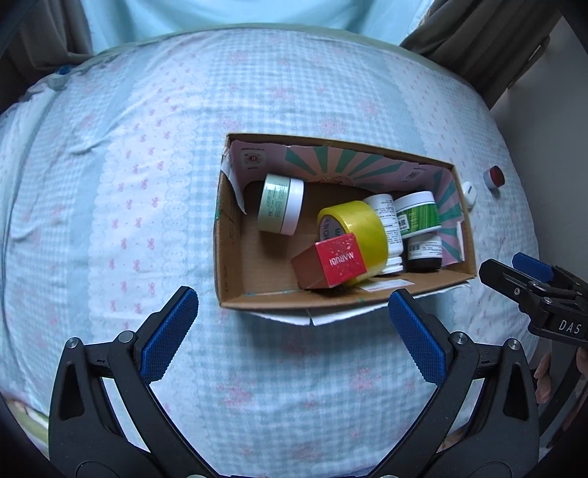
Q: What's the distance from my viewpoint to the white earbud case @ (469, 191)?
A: Estimated at 36.2 centimeters.
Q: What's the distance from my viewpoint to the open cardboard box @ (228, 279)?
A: Estimated at 20.0 centimeters.
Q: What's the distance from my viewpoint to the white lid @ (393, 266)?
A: Estimated at 27.5 centimeters.
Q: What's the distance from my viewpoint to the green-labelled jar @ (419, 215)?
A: Estimated at 27.2 centimeters.
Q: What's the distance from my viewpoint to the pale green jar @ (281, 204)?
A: Estimated at 23.7 centimeters.
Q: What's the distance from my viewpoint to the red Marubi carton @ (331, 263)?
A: Estimated at 19.3 centimeters.
